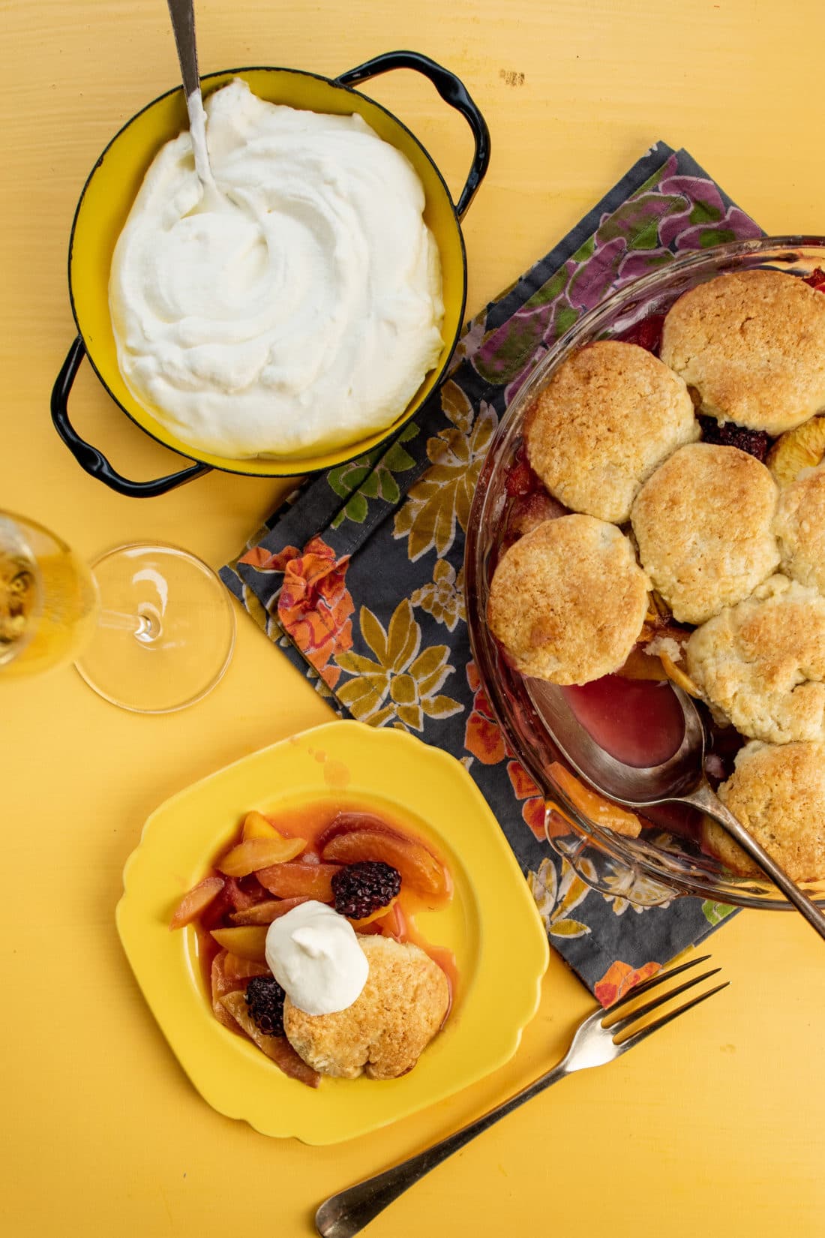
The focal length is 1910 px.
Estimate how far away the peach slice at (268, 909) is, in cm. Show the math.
Endpoints: (233, 925), (308, 896)
Real size ≈ 3.2 cm
Size in pixels = √((308 - 233)² + (925 - 896)²) = 80 px
Distance from the camera = focal length · real size / size in pixels = 1910 · 3.2 / 80 = 76.4 cm
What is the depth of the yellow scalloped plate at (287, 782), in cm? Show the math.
Endpoints: (246, 756), (422, 1110)
Real size ≈ 15.8 cm
Size in pixels = √((422 - 246)² + (1110 - 756)²) = 395 px
Distance from the camera = focal length · real size / size in pixels = 1910 · 15.8 / 395 = 76.4 cm
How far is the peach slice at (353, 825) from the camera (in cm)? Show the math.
Endpoints: (316, 844), (395, 828)
Real size ≈ 3.2 cm
Size in pixels = √((395 - 316)² + (844 - 828)²) = 81 px
Distance from the camera = focal length · real size / size in pixels = 1910 · 3.2 / 81 = 75.5 cm
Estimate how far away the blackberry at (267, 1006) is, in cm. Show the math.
Endpoints: (265, 976), (265, 1034)
Real size ≈ 2.3 cm
Size in pixels = 1034 - 976 = 58 px
Distance from the camera = focal length · real size / size in pixels = 1910 · 2.3 / 58 = 75.7 cm
